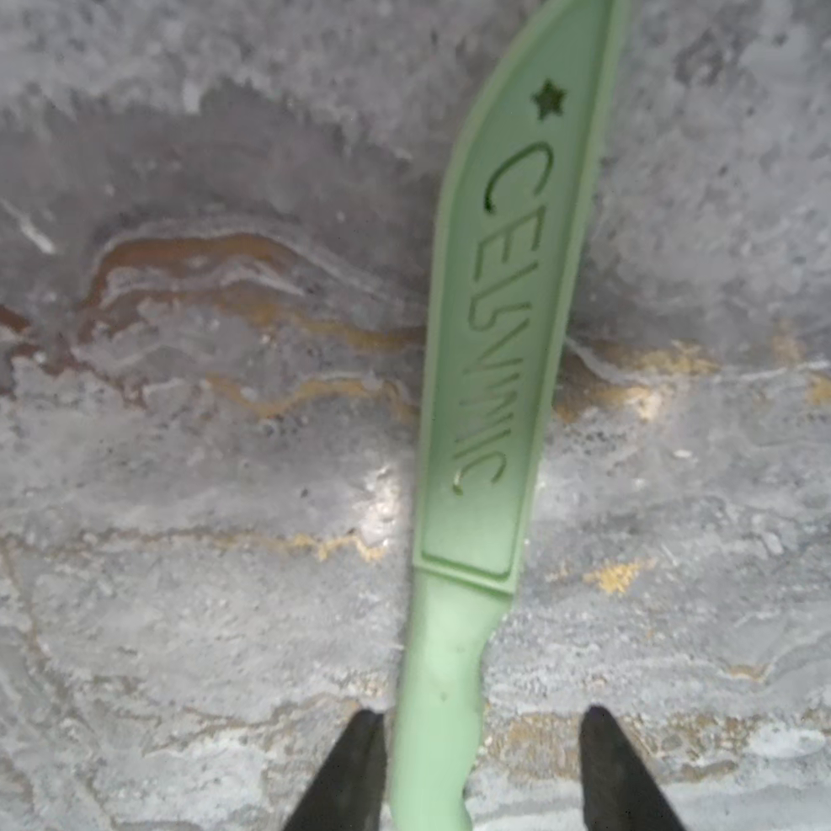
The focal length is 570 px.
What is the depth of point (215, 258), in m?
0.082
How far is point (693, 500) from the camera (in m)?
0.099
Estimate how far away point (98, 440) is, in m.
0.097
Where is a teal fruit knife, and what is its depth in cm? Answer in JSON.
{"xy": [519, 184], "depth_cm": 7.1}
